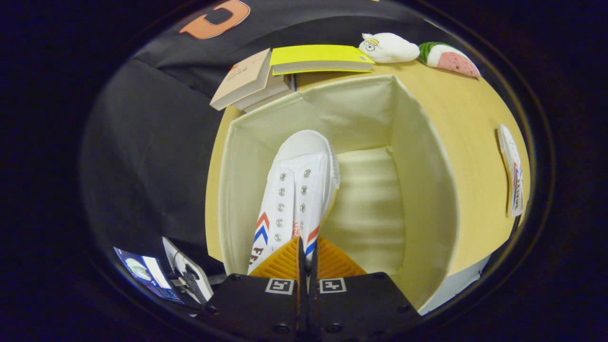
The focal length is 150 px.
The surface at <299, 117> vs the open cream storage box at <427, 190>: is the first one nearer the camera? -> No.
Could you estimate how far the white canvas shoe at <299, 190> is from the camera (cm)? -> Roughly 14.3 cm.
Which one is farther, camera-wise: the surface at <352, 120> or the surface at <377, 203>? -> The surface at <377, 203>.
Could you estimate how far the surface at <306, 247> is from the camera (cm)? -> Roughly 11.4 cm.
